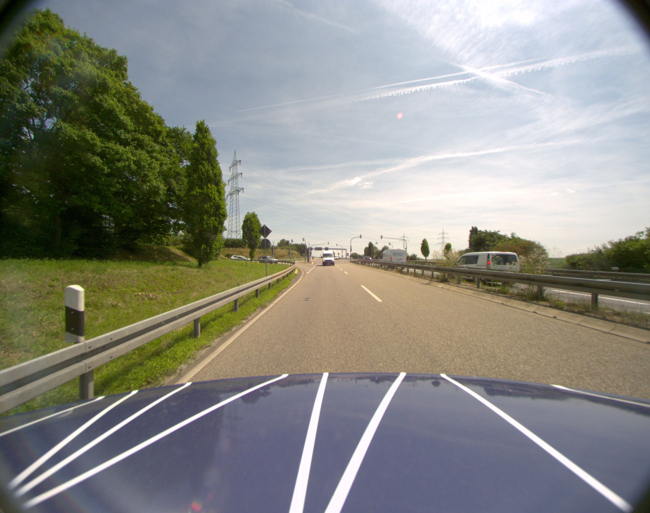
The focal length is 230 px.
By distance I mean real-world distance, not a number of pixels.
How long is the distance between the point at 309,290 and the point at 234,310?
478cm

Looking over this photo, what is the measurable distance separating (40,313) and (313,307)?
21.9 ft

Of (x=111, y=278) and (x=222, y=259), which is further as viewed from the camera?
(x=222, y=259)

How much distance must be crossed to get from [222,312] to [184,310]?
10.7ft

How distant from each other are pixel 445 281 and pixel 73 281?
14696 mm

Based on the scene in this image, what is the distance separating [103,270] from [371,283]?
12.0 meters

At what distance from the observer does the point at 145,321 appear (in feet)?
20.5

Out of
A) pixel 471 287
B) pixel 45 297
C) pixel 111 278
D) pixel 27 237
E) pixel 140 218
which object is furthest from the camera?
pixel 140 218

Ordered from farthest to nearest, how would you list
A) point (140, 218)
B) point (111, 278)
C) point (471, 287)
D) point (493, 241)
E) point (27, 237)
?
point (493, 241) > point (140, 218) > point (27, 237) > point (471, 287) > point (111, 278)

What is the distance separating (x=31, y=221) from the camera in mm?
11658

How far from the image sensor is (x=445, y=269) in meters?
11.0

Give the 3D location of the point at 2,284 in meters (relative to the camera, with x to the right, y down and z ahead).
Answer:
(-8.39, 0.65, 5.92)

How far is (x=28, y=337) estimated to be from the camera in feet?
14.9

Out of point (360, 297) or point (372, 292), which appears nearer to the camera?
point (360, 297)

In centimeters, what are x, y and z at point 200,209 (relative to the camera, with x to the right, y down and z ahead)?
(-793, -315, 1440)

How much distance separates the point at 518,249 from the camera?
23.9 meters

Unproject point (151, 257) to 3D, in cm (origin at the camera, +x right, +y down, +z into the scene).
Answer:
(-1486, -14, 1941)

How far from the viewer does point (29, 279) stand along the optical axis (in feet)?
22.0

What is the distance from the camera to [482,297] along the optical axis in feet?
25.6

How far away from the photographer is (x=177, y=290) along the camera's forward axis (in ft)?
32.4

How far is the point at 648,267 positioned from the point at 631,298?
107 ft

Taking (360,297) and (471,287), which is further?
(471,287)

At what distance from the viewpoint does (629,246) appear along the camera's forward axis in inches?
1092
